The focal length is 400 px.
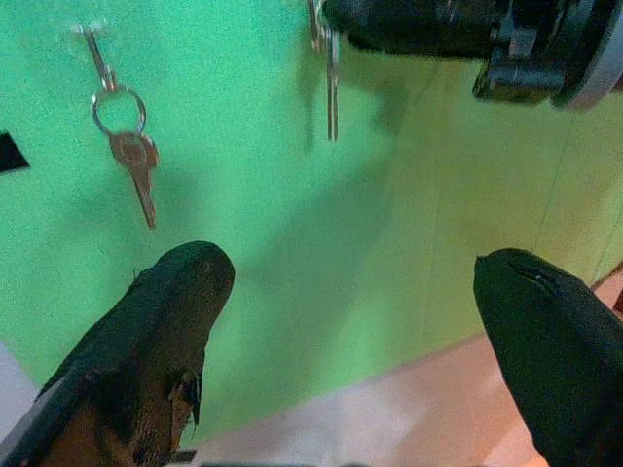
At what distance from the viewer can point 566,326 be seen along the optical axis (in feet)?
0.225

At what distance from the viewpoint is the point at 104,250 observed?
0.209m

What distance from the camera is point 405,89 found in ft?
0.749

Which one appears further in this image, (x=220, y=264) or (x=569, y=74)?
(x=569, y=74)

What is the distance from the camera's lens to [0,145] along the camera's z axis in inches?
6.63

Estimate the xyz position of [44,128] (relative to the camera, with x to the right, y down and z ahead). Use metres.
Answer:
(-0.118, -0.045, 0.171)

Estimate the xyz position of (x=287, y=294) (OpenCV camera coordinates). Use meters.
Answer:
(-0.019, 0.043, 0.277)

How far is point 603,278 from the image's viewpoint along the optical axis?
45.1 cm

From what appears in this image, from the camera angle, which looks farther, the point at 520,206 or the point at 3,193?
the point at 520,206

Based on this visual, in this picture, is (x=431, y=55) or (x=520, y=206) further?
(x=520, y=206)

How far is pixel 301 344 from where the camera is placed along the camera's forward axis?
12.20 inches

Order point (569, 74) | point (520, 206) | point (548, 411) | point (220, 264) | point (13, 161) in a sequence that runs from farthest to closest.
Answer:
point (520, 206) > point (13, 161) > point (569, 74) > point (220, 264) > point (548, 411)

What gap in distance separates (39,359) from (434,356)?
0.328 m

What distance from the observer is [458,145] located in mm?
266

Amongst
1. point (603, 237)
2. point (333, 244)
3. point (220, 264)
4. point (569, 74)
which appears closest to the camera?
point (220, 264)

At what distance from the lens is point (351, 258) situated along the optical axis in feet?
0.928

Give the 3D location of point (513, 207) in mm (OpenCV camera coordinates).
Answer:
(162, -21, 322)

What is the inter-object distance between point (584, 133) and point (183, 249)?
336mm

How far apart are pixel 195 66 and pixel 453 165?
0.586 feet

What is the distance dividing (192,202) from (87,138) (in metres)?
0.058

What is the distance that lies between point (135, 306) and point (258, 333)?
22.3cm

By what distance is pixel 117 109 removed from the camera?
7.03 inches

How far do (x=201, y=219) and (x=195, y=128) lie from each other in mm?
51
